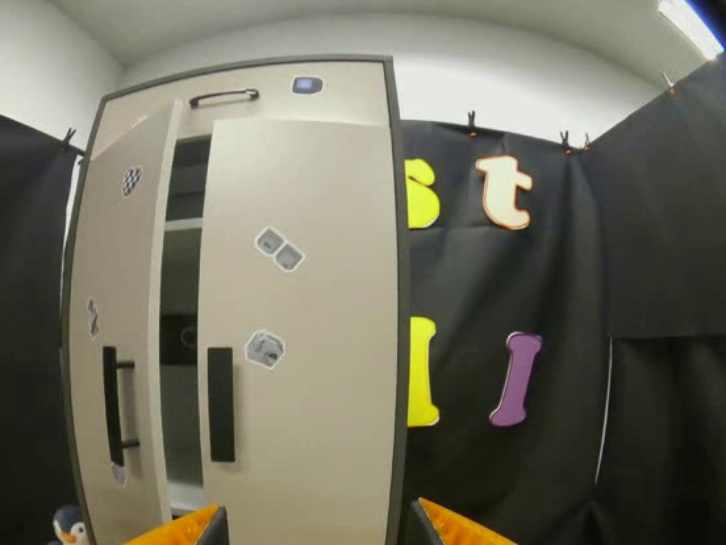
Query: How far away from the viewer does the tall grey cabinet at column 309, row 86 sit? Give it in millimetres.
Result: 522 mm
Query: The toy penguin at column 69, row 537 is how far from the camera? Give it in millimetres.
Result: 394 mm
Query: Depth reading at the spot at column 243, row 275? Give it in millimetres.
Result: 423 mm
